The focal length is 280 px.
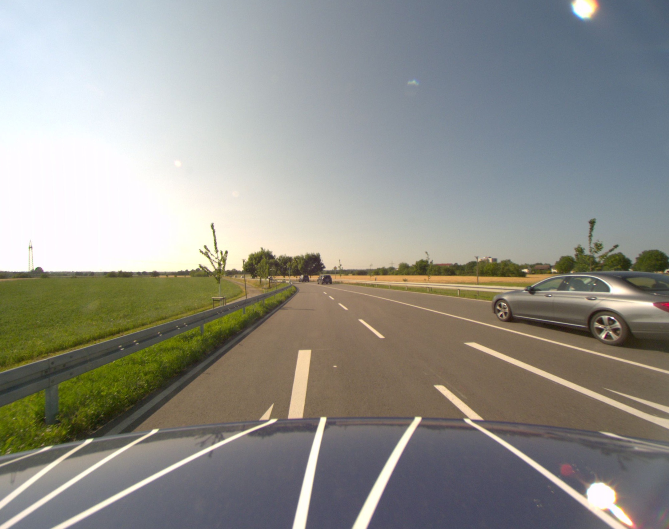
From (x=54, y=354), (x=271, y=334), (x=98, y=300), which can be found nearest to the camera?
(x=271, y=334)

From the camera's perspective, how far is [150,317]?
22386mm

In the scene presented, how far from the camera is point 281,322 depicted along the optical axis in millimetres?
10542

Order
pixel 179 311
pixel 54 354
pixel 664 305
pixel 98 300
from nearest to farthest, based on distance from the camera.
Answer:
pixel 664 305 → pixel 54 354 → pixel 179 311 → pixel 98 300

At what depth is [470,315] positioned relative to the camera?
10697 millimetres

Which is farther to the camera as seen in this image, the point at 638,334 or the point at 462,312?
the point at 462,312

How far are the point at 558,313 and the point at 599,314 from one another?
89 cm

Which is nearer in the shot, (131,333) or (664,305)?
(664,305)

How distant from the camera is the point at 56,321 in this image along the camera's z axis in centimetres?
2016

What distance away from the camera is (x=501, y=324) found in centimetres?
898

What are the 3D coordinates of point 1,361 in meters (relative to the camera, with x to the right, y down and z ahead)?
(-14.47, 4.21, 11.37)

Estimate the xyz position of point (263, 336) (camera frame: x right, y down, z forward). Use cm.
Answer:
(-208, 209, 798)

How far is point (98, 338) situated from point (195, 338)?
14861 millimetres

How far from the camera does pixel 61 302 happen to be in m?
34.2

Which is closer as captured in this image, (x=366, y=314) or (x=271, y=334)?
(x=271, y=334)

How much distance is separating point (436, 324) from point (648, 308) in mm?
4849

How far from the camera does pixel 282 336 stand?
7.92 meters

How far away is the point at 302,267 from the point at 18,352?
220ft

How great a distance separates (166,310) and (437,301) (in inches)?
993

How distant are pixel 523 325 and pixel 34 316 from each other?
3377 centimetres

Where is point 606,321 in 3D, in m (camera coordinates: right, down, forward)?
(5.30, 1.11, 5.66)

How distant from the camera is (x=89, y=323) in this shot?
776 inches

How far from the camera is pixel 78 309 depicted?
26.9 metres
